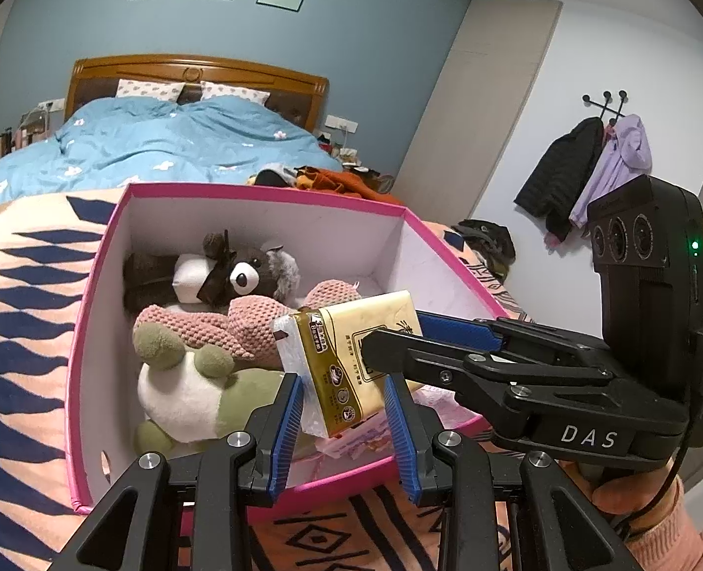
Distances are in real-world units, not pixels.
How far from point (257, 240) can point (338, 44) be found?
2088 mm

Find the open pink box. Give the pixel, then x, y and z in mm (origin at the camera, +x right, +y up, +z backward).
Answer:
(95,302), at (-135, -6, -119)

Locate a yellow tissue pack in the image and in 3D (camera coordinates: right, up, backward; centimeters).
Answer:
(349, 356), at (-0.1, -3.0, -12.7)

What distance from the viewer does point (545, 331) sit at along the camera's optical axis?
0.146 meters

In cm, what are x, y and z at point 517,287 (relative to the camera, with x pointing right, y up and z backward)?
(93.3, 0.0, -153.5)

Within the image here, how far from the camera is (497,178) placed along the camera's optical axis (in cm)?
163.5

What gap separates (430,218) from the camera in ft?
7.034

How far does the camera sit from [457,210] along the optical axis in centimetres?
193.1

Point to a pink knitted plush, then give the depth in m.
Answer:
(229, 327), 0.205 m

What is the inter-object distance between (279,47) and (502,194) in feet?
5.572

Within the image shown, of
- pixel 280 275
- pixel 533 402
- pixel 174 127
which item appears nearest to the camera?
pixel 533 402

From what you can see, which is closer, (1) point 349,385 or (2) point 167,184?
(1) point 349,385

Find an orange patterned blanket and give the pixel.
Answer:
(11, 351)

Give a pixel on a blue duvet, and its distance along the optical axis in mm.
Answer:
(170,138), 896 mm

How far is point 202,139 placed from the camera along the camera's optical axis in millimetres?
1100

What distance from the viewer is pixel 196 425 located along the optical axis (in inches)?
5.58

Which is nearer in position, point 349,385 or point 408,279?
point 349,385

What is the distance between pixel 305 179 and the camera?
0.675m

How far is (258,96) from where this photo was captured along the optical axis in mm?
1534

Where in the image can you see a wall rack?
(606, 107)

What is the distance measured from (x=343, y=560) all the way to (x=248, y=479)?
0.148m

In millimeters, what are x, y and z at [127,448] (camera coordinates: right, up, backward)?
(-135, -95, -126)

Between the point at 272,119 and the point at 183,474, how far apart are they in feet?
5.873
